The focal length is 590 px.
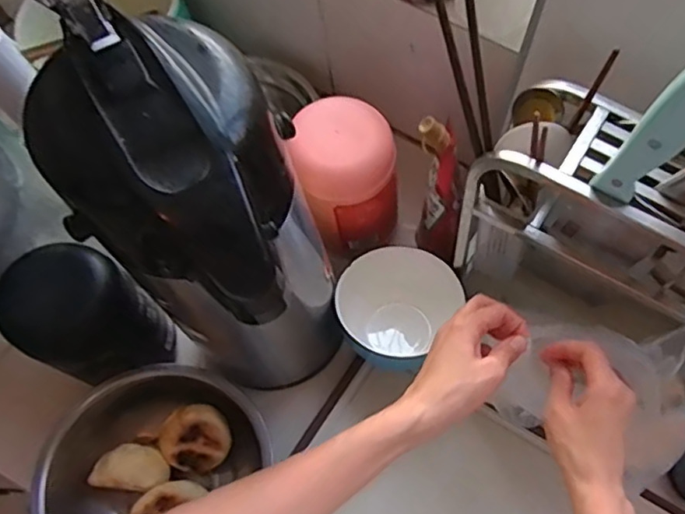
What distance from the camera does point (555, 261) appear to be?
0.507 m

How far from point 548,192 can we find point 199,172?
0.287 metres

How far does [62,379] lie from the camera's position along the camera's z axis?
70.1 cm

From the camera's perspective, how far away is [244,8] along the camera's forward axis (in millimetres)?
785

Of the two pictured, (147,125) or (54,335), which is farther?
(54,335)

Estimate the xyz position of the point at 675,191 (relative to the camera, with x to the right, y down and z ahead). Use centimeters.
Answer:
(22.0, -4.3, 37.0)

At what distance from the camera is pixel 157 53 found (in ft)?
1.181

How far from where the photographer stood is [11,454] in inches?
26.91

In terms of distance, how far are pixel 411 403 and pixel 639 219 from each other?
19.8cm

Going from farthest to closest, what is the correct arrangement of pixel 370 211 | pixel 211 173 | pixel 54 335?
pixel 370 211
pixel 54 335
pixel 211 173

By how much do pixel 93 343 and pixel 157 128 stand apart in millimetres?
267

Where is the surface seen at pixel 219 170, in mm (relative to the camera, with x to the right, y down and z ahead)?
(-60, -42, 333)

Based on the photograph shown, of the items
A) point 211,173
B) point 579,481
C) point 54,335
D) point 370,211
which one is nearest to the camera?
point 211,173

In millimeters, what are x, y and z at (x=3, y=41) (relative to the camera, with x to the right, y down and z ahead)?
(-211, -132, 446)

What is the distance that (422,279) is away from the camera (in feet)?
2.023

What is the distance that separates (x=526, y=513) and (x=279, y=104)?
51.8 cm

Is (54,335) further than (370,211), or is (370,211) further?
(370,211)

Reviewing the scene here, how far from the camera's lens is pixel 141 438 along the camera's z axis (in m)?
0.605

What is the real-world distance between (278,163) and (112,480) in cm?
34.7

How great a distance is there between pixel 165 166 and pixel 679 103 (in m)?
0.268

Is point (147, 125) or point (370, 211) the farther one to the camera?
point (370, 211)

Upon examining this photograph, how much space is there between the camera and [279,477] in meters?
0.361

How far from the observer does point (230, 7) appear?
0.796 metres
